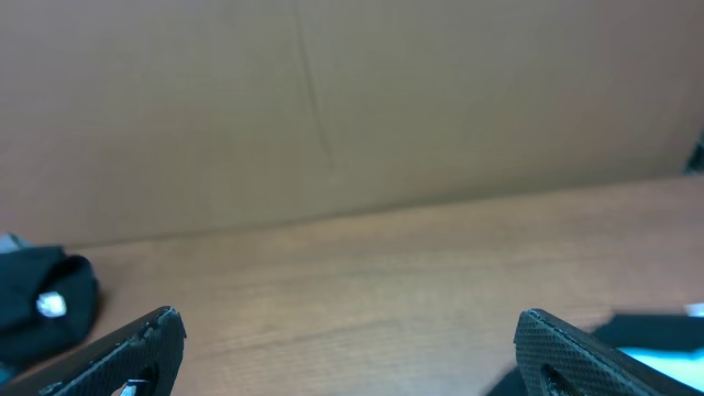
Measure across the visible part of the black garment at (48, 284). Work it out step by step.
True span ~ 18.2 cm
Endpoints: (48, 246), (48, 355)
Span in the image = 355 - 246 = 109 px
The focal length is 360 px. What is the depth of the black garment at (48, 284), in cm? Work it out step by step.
Distance = focal length * true span / span in the image = 360 * 18.2 / 109 = 60.1 cm
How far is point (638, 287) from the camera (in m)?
0.446
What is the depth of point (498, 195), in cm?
67.7
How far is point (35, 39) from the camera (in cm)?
53.2
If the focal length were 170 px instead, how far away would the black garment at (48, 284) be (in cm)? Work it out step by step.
Distance = focal length * true span / span in the image = 170 * 18.2 / 109 = 28.4 cm
